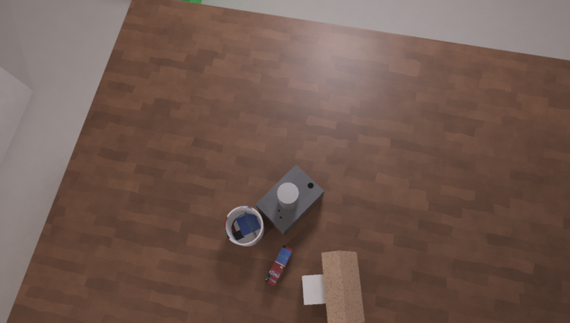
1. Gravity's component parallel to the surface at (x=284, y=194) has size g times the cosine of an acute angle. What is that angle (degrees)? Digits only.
90
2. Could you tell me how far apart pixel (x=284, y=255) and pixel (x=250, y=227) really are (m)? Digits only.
0.115
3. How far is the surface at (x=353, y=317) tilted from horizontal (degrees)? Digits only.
58
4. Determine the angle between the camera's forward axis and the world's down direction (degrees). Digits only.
18
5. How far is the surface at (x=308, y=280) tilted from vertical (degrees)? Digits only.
90
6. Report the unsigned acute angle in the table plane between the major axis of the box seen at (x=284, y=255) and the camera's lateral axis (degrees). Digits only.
62
